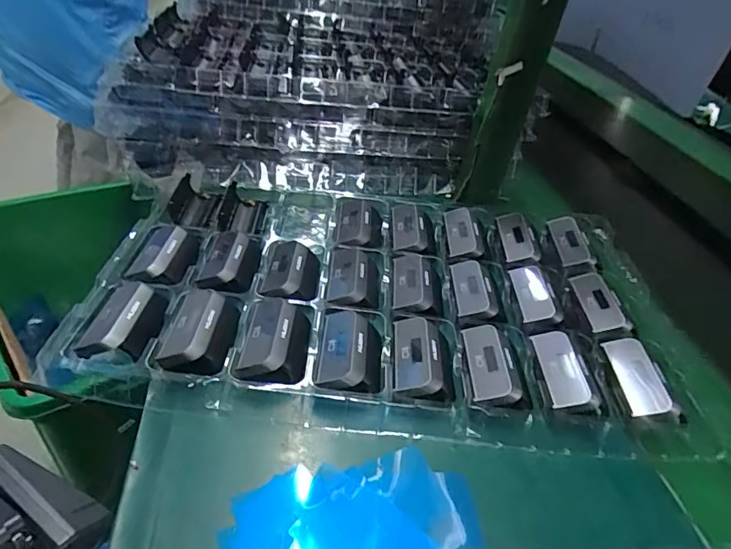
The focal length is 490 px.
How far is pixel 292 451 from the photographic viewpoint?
322 millimetres

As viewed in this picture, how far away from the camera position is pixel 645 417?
1.182 feet

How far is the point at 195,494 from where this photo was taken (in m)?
0.29

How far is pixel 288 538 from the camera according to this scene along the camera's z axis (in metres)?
0.28

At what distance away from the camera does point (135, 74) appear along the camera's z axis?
0.54m

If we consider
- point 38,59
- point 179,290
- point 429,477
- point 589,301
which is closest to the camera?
point 429,477

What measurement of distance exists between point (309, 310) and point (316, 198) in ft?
0.68

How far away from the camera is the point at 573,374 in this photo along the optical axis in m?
0.38

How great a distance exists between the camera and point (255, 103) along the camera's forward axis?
56.0 cm

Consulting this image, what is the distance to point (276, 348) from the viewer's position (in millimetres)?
356

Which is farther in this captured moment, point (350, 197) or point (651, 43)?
point (651, 43)

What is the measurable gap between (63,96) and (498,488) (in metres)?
1.28

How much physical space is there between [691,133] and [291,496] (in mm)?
1175

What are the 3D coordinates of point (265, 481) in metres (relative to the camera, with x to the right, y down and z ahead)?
(-0.063, 0.131, 0.301)

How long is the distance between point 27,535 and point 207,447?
0.12m

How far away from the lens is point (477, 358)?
383 mm

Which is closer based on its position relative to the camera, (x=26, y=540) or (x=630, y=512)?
(x=26, y=540)

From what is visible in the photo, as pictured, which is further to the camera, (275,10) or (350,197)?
(275,10)

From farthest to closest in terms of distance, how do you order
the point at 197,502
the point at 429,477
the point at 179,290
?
the point at 179,290
the point at 429,477
the point at 197,502

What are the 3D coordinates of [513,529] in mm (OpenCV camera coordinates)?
(89, 153, 290)

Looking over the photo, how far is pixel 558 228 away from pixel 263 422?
0.39 metres

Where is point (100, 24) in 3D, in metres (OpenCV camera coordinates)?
(-0.556, -0.525, 1.027)

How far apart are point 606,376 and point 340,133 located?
0.38m
